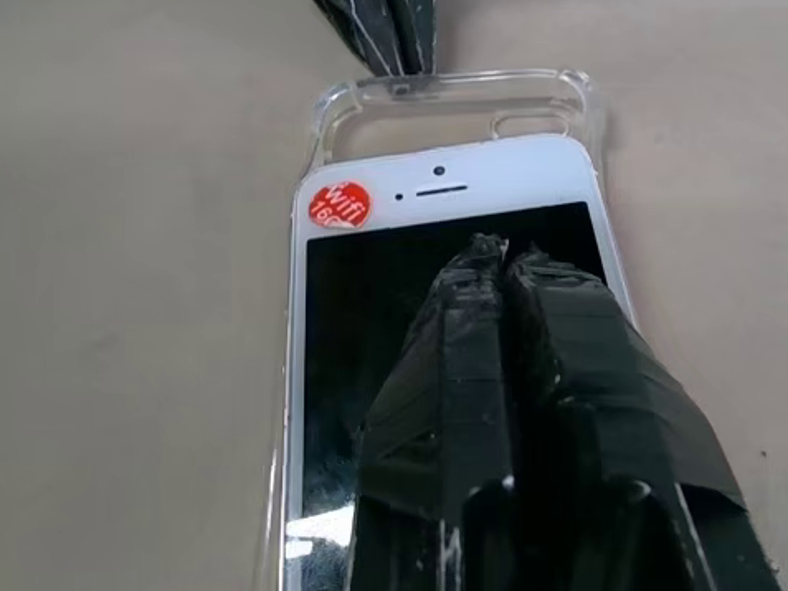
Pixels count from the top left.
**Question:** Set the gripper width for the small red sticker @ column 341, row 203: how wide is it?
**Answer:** 0.5 inches

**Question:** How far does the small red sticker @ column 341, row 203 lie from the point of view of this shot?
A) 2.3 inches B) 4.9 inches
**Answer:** B) 4.9 inches

